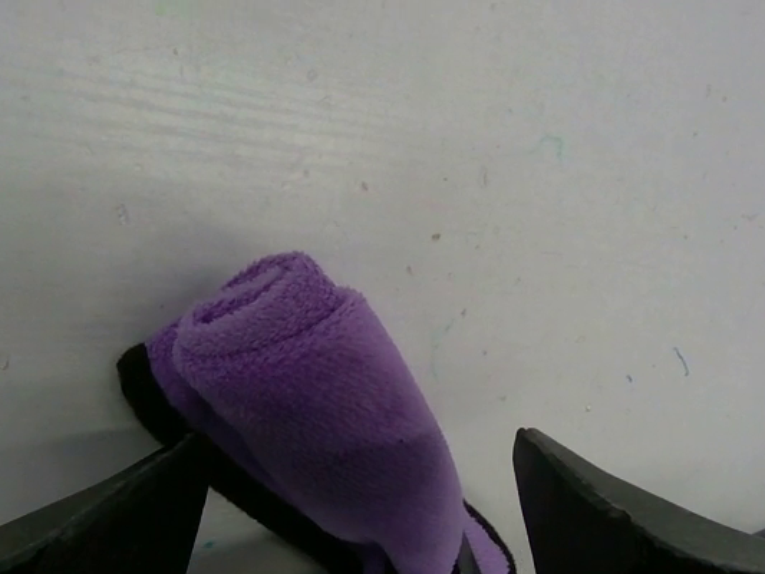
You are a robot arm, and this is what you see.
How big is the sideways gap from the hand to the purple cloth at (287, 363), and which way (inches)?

Left 0.6 inches

